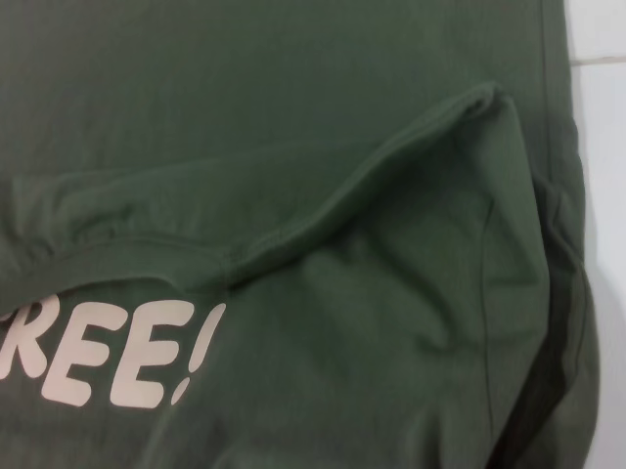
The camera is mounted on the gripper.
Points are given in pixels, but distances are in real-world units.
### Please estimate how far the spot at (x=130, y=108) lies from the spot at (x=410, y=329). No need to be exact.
~25 cm

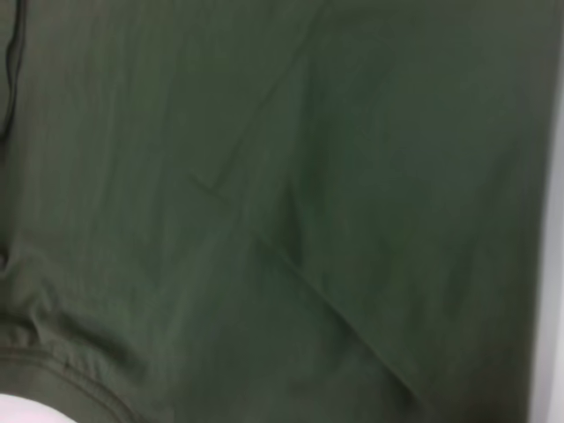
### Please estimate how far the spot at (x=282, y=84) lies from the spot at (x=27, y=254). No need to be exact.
~21 cm

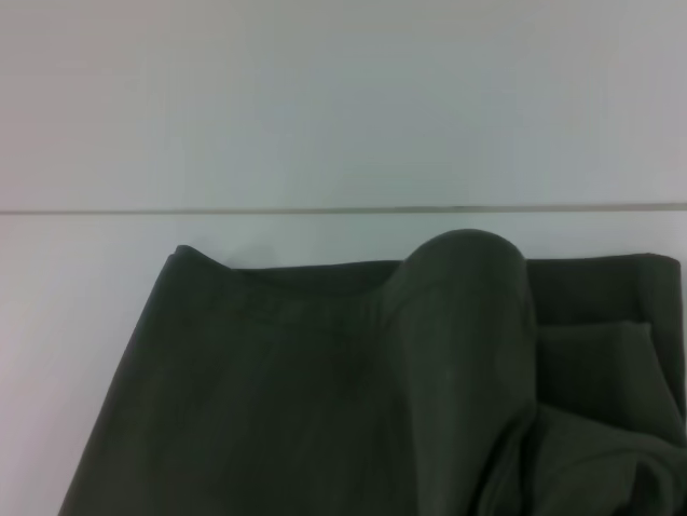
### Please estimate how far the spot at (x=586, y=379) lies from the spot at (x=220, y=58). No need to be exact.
~37 cm

